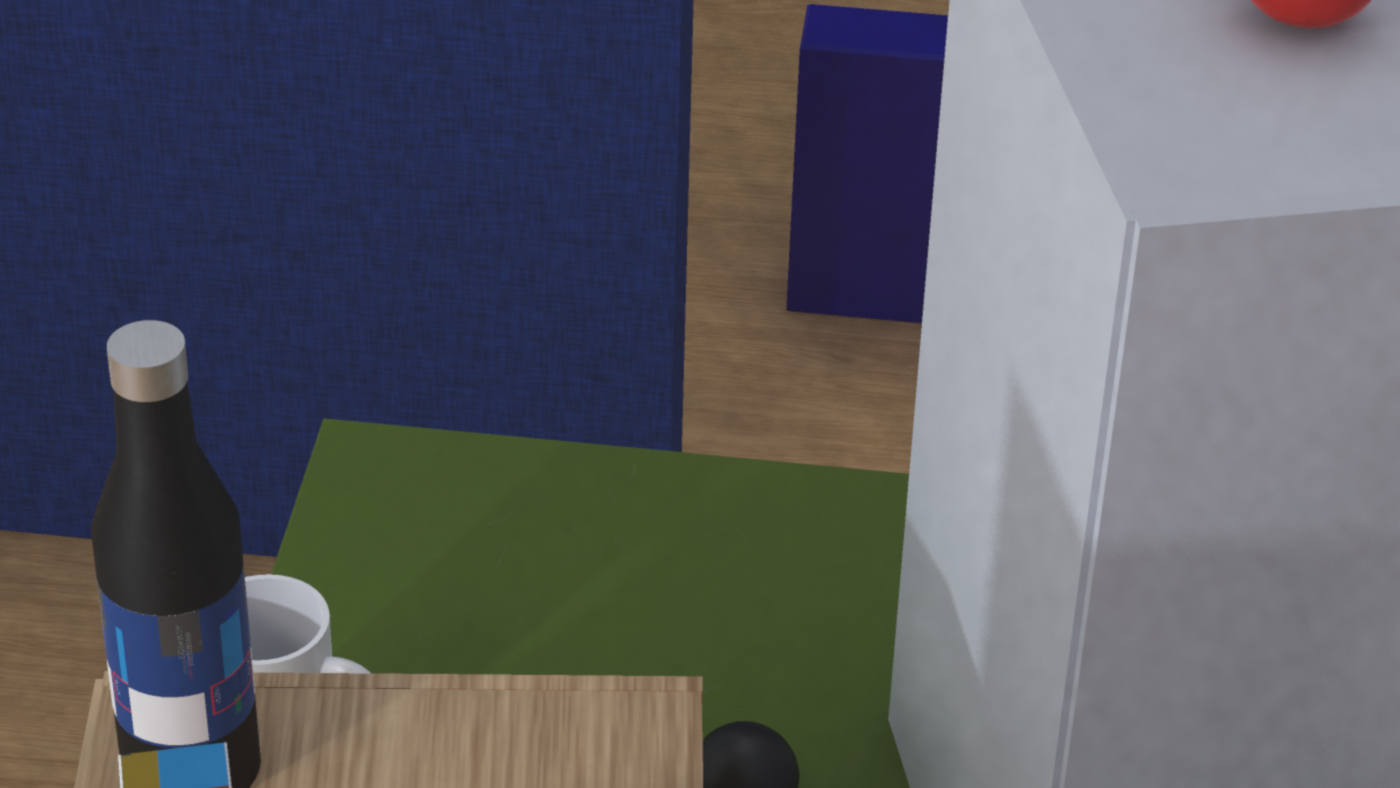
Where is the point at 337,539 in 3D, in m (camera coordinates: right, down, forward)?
(-0.206, 0.083, 1.800)

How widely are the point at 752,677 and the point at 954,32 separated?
0.448 meters

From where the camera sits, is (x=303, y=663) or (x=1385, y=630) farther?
(x=303, y=663)

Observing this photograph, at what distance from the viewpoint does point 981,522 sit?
1448 millimetres

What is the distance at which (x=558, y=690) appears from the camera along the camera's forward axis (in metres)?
1.418

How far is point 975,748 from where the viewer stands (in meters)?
1.502

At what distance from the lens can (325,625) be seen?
1582 millimetres

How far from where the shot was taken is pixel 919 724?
5.318ft

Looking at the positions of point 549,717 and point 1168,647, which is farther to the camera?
point 549,717

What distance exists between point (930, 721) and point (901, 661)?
0.063 m

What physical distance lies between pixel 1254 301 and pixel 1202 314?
20 mm

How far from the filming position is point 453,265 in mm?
2915

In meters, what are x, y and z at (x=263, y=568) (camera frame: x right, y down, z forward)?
(-0.435, 0.174, 3.162)

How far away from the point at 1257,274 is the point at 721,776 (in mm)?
505

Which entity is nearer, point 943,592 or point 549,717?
point 549,717

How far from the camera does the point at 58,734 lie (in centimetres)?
297.4

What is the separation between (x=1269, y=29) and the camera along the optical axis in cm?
128.5
